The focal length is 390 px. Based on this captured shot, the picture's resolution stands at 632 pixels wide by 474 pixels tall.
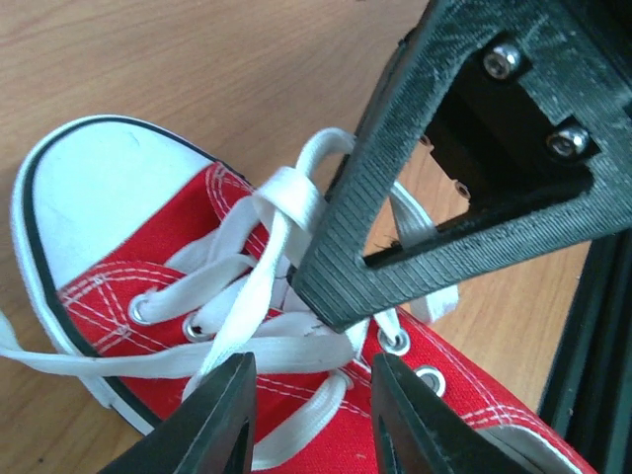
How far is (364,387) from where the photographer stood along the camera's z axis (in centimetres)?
12.1

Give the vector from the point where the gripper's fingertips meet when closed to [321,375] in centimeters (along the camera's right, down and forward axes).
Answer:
(0.2, 0.8, 2.5)

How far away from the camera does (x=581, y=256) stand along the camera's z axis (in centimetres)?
25.2

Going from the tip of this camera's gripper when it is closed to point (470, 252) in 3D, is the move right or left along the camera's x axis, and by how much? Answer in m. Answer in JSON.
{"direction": "right", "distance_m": 0.033}

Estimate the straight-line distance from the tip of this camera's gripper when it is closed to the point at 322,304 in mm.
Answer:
21

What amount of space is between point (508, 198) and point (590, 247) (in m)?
0.217

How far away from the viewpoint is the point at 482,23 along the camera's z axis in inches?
2.84

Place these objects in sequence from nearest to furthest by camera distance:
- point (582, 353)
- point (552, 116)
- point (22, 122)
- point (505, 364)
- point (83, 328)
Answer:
point (552, 116) < point (83, 328) < point (22, 122) < point (505, 364) < point (582, 353)

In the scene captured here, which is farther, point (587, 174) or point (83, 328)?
point (83, 328)

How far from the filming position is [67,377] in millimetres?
134

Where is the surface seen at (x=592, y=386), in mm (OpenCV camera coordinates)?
(157, 83, 214)

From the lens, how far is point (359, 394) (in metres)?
0.122

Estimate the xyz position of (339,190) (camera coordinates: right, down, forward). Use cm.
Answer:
(0.6, -1.1, 8.4)

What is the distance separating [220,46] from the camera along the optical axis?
0.748 feet

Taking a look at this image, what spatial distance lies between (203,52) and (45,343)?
0.171 metres

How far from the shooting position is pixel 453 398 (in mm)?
107

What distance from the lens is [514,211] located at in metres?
0.084

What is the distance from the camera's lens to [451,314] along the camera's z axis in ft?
0.652

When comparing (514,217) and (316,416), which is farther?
(316,416)

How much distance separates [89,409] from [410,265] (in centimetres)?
12.2

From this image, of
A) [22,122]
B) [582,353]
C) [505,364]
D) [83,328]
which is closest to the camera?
[83,328]

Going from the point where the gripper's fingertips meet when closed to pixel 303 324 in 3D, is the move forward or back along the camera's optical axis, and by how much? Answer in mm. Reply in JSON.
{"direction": "forward", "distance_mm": 19}

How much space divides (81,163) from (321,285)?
0.093 metres

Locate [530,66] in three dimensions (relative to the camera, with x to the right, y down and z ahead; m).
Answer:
(0.042, -0.033, 0.074)

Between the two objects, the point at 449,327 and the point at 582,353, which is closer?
the point at 449,327

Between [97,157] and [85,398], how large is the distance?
0.274ft

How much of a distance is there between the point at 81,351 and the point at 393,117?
0.110m
